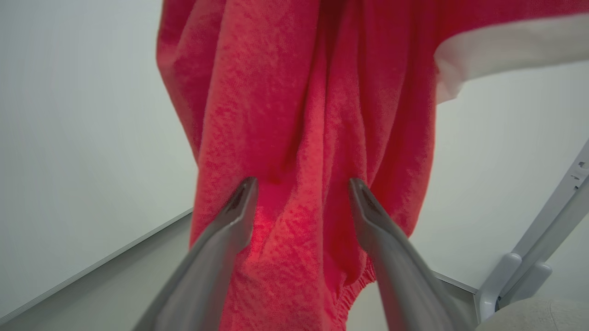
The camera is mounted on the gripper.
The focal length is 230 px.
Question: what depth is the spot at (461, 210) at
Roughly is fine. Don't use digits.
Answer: six hundred twenty-one millimetres

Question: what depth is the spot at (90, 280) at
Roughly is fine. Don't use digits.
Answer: six hundred seventy millimetres

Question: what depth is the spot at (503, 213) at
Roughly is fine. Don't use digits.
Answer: five hundred seventy-three millimetres

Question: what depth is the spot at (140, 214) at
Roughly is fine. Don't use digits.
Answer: six hundred seventy millimetres

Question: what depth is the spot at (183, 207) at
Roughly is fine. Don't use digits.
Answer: eight hundred eighteen millimetres

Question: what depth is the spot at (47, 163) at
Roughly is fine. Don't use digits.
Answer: four hundred thirty-seven millimetres

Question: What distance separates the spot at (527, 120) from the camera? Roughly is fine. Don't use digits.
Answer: four hundred ninety-one millimetres

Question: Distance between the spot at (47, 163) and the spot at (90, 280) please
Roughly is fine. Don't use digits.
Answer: four hundred thirty-four millimetres

